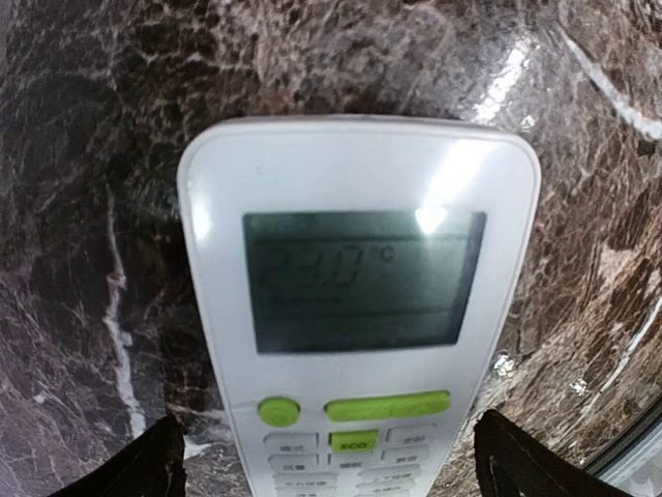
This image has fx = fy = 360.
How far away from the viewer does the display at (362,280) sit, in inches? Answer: around 2.1 in
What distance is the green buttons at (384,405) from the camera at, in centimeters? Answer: around 6.7 cm
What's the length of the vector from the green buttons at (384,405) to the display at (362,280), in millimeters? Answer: around 30 mm
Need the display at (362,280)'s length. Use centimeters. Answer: around 3.6 cm
